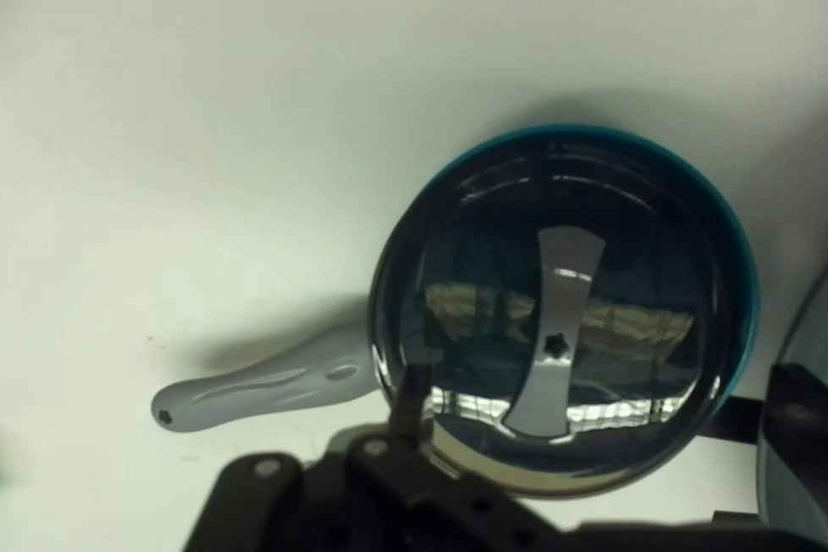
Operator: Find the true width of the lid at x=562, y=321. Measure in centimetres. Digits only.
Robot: 11.0
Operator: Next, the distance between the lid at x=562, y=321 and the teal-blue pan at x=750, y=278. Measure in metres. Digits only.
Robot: 0.055
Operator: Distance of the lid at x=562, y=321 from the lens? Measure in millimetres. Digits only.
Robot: 179
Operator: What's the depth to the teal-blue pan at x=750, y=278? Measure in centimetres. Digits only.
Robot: 17.8
